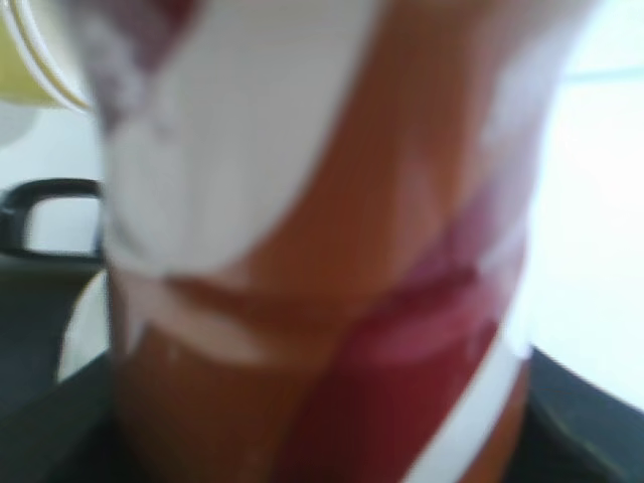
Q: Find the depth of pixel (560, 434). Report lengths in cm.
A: I'd estimate 6.4 cm.
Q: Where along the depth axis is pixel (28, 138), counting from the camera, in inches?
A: 9.0 in.
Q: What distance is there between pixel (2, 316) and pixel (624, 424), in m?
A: Best guess: 0.144 m.
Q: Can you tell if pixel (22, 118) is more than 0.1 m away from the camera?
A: Yes
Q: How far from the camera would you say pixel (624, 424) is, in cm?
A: About 6.7 cm.
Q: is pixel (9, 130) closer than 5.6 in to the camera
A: No
